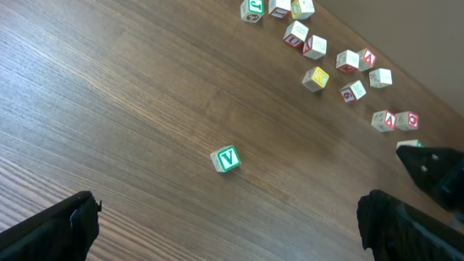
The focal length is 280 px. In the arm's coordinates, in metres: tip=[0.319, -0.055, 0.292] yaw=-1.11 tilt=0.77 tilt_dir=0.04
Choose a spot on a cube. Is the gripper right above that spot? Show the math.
Cube: at (225, 158)
Spot straight below the gripper: (147, 182)
Offset right in the picture ≈ 0.102 m
Offset up in the picture ≈ 0.035 m
Picture right, in the arm's axes = (cos(yaw), sin(yaw)) = (cos(-1.11), sin(-1.11)) = (0.445, -0.896)
Picture up, in the arm's axes = (-sin(yaw), cos(yaw)) = (0.896, 0.445)
Move = offset right × picture right + offset up × picture up = 0.102 × (0.445, -0.896) + 0.035 × (0.896, 0.445) = (0.077, -0.076) m
New position = tip + move = (0.319, -0.055) + (0.077, -0.076) = (0.396, -0.131) m
Distance to move = √(0.077² + (-0.076)²) = 0.108 m
Lined up (within 0.02 m)? 0.108 ≥ 0.02, so no
